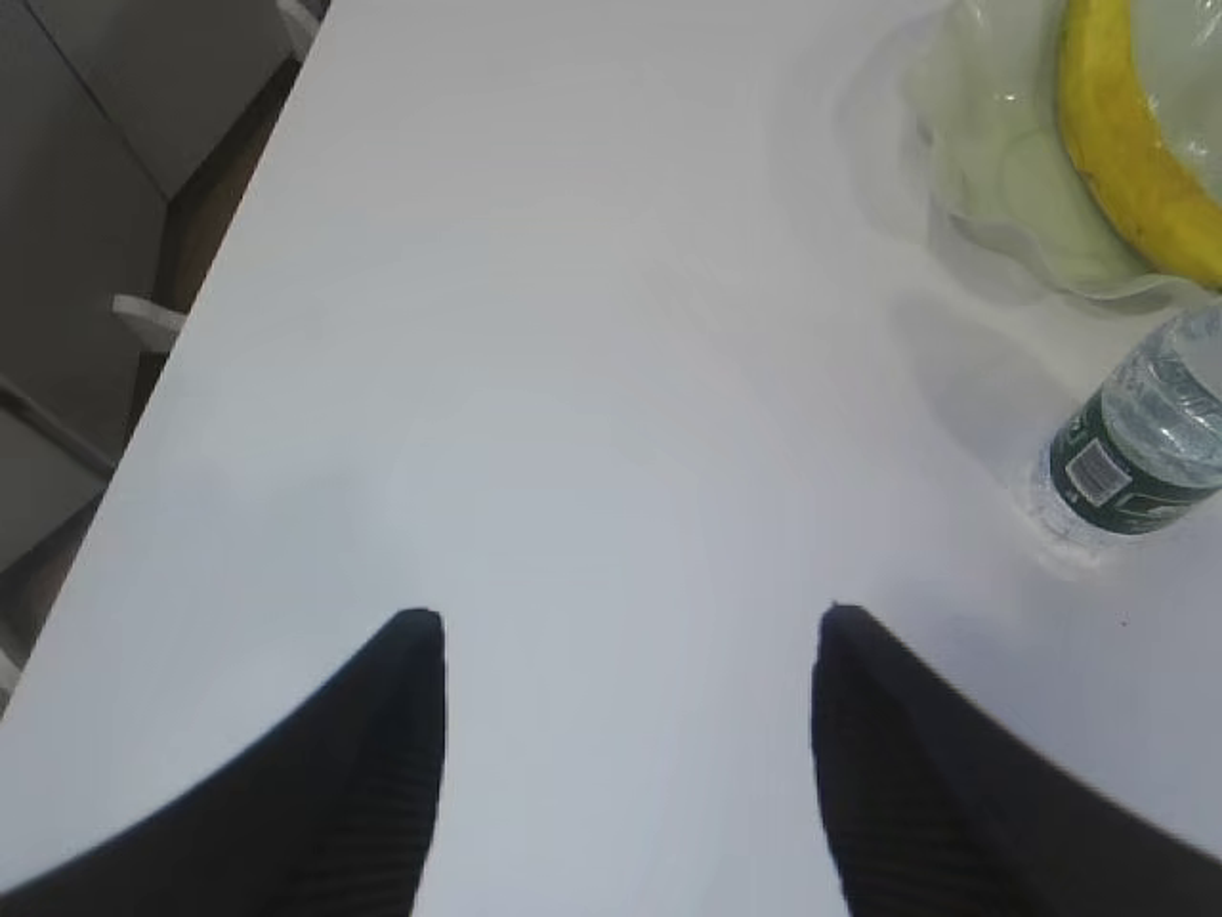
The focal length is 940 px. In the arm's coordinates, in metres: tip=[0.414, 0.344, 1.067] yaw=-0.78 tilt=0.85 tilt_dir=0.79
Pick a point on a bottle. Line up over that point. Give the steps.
Bottle: at (1135, 459)
Going straight down, the gripper lands at: (612, 842)
Error right in the image ~ 0.195 m
Error up in the image ~ 0.130 m
Image right, in the arm's axes = (cos(yaw), sin(yaw)) = (cos(-0.78), sin(-0.78)) = (0.711, -0.703)
Image up, in the arm's axes = (-sin(yaw), cos(yaw)) = (0.703, 0.711)
Move = error right * image right + error up * image up = 0.195 * (0.711, -0.703) + 0.130 * (0.703, 0.711) = (0.230, -0.045) m
Goal = tip + move = (0.414, 0.344) + (0.230, -0.045) = (0.644, 0.299) m
Distance to move = sqrt(0.230**2 + (-0.045)**2) = 0.234 m
Lined up before moving (within 0.02 m)? 0.234 >= 0.02, so no
